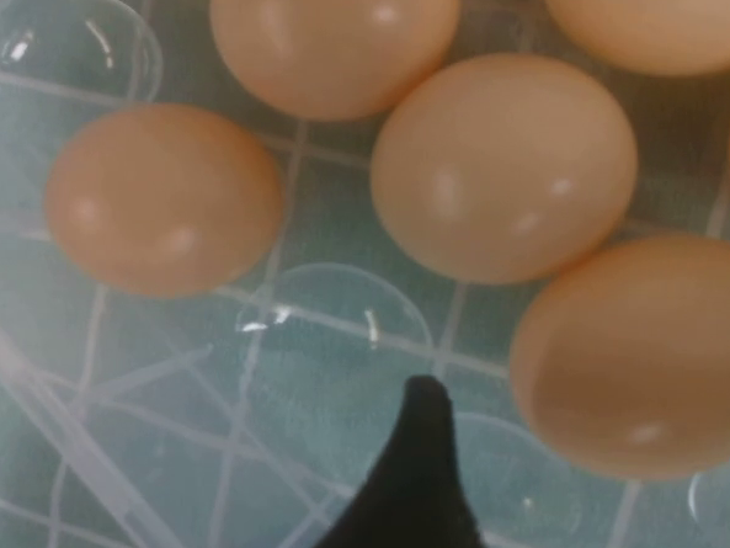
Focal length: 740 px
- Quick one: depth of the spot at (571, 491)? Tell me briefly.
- In camera coordinates, the spot at (571, 491) has a depth of 0.169 metres.
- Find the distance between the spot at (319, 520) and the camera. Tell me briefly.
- The z-distance from the camera to the spot at (319, 520) is 0.191 metres.
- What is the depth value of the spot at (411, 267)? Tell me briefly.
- From where the picture was taken, the spot at (411, 267) is about 0.178 metres away.
